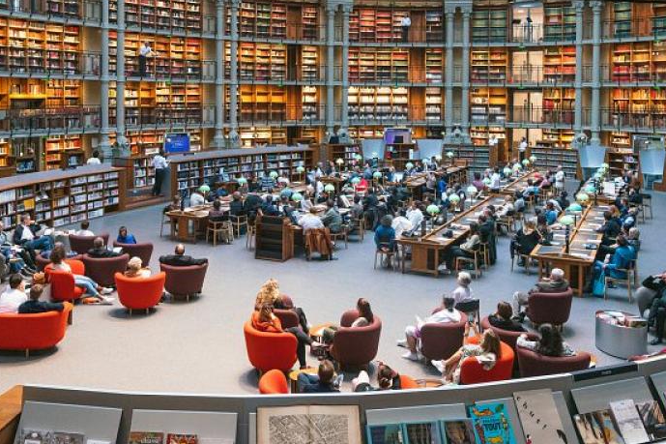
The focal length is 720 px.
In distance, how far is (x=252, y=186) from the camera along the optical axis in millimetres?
19658

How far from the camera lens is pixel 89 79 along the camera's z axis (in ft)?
69.9

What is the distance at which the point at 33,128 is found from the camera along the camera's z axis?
19205 mm

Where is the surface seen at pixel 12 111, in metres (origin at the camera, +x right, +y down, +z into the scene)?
(-8.89, -3.00, 18.64)

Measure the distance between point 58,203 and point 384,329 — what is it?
9304 millimetres

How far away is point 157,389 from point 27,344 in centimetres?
173

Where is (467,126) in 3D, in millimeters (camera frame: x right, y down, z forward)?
(5334, -3976, 30023)

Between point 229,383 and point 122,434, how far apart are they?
349 cm

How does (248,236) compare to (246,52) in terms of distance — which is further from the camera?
(246,52)

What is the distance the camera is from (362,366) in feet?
26.4

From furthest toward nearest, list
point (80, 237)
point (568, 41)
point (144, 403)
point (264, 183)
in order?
1. point (568, 41)
2. point (264, 183)
3. point (80, 237)
4. point (144, 403)

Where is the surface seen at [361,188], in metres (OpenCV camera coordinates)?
(0.68, -0.91, 18.77)

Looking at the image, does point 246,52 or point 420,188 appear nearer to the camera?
point 420,188

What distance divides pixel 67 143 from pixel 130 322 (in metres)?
13.7

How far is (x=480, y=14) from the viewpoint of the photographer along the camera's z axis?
29761 mm

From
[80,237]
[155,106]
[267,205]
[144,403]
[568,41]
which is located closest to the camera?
[144,403]

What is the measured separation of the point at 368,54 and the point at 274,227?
1835 centimetres

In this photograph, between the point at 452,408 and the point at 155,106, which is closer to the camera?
the point at 452,408

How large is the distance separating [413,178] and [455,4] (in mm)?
11735

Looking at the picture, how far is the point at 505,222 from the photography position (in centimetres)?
1562

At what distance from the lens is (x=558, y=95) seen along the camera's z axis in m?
29.5

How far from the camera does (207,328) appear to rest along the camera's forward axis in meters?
9.41

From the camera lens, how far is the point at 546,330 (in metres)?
7.26
